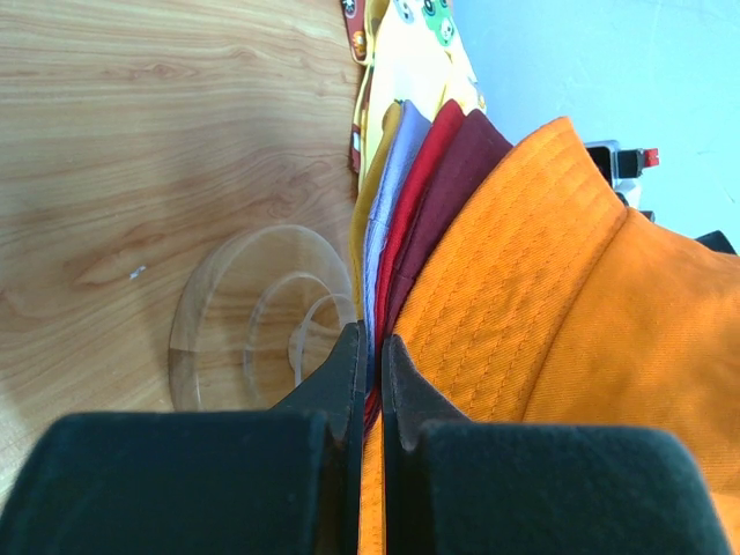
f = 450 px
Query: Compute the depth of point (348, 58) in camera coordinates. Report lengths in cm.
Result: 37.1 cm
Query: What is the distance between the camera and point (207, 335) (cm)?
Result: 23.1 cm
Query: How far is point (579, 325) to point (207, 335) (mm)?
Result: 175 mm
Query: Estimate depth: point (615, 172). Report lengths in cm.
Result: 37.5 cm
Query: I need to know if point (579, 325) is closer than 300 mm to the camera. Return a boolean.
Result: True
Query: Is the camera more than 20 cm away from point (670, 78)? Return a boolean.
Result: True
